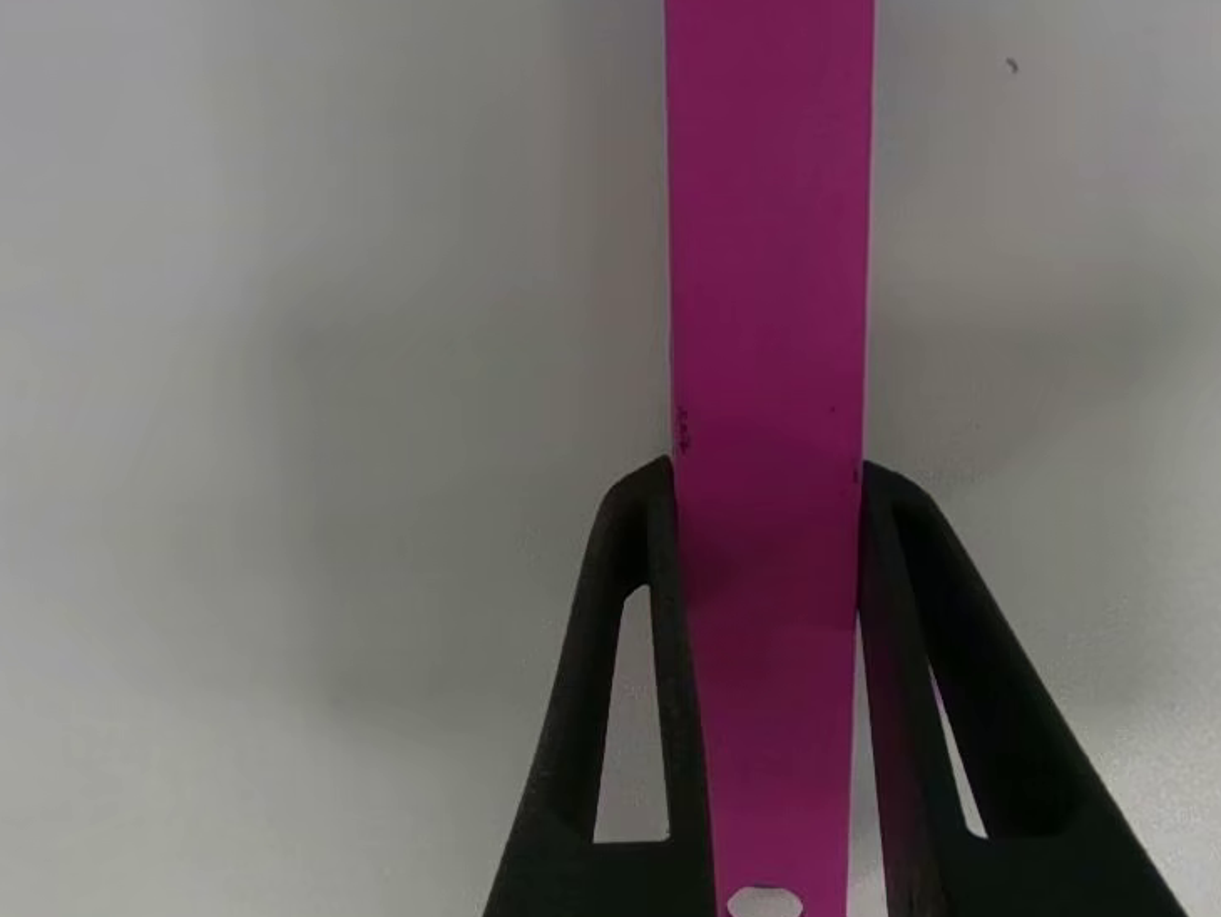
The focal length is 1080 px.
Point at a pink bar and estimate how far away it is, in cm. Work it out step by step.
Pixel: (768, 285)
Endpoints: (673, 464), (860, 464)
Size in pixels = 860 - 673 = 187 px
True size ≈ 1.9 cm
Distance = focal length × true size / size in pixels = 1080 × 1.9 / 187 = 11.0 cm
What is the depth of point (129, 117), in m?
0.122
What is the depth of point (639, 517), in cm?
11.4
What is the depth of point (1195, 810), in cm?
14.0
